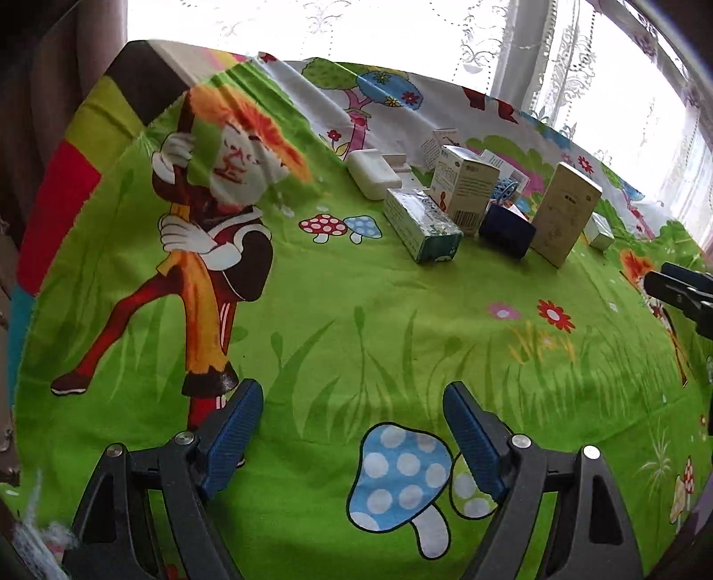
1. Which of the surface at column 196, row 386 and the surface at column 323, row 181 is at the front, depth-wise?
The nearer one is the surface at column 196, row 386.
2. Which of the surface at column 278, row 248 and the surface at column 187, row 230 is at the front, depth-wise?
The nearer one is the surface at column 187, row 230.
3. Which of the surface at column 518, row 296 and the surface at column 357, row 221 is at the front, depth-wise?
The nearer one is the surface at column 518, row 296.
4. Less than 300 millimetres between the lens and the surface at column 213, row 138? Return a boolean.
true
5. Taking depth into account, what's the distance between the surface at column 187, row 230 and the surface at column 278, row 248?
approx 65 millimetres
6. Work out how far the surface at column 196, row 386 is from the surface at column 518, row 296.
Looks like 217 millimetres.
